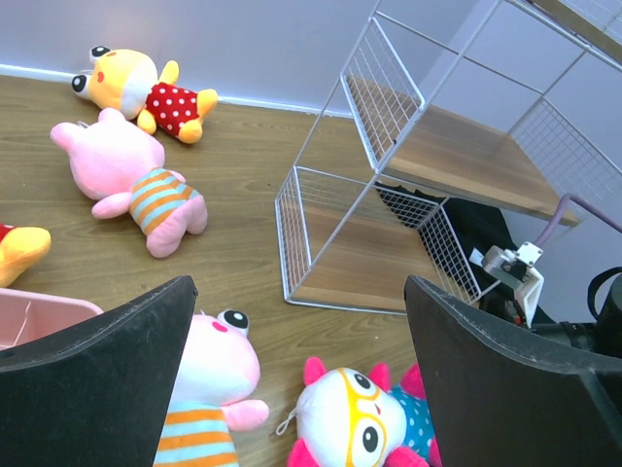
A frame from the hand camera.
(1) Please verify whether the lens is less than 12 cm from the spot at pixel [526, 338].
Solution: yes
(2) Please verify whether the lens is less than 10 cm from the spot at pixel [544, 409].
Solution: yes
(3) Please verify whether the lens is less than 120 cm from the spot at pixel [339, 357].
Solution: yes
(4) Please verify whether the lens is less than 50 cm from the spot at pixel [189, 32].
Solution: no
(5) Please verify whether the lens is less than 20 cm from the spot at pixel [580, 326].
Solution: no
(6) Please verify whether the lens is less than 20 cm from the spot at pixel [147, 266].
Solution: no
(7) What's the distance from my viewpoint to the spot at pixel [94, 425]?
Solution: 8.4 cm
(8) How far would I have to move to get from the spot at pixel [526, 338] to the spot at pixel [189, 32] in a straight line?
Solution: 73.1 cm
